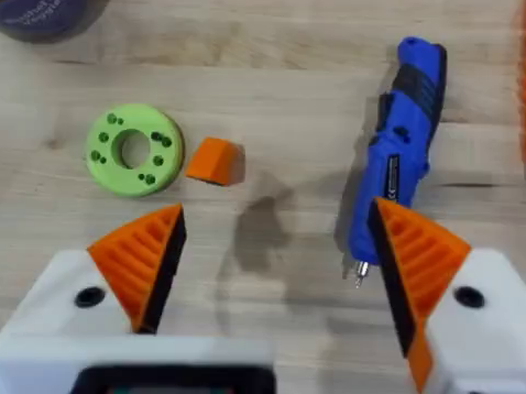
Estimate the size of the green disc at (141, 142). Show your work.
True size ~ 8.8 cm
Edge pixels: (100, 184), (167, 117)
Size in pixels = sqrt((167 - 100)**2 + (184 - 117)**2) = 95 px
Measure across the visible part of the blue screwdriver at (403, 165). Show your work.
True size ~ 5.4 cm
Edge pixels: (367, 157), (427, 171)
Size in pixels = sqrt((427 - 367)**2 + (171 - 157)**2) = 62 px
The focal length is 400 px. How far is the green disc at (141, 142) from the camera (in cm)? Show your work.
Distance = focal length * true size / size in pixels = 400 * 8.8 / 95 = 37.1 cm
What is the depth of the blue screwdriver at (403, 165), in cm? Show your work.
Distance = focal length * true size / size in pixels = 400 * 5.4 / 62 = 34.8 cm
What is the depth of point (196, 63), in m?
0.397
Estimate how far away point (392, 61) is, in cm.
38.6
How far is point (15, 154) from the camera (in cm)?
40.5
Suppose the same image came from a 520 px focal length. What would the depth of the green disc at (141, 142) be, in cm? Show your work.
Distance = focal length * true size / size in pixels = 520 * 8.8 / 95 = 48.2 cm
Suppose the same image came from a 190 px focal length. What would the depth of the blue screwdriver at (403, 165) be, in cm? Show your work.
Distance = focal length * true size / size in pixels = 190 * 5.4 / 62 = 16.5 cm
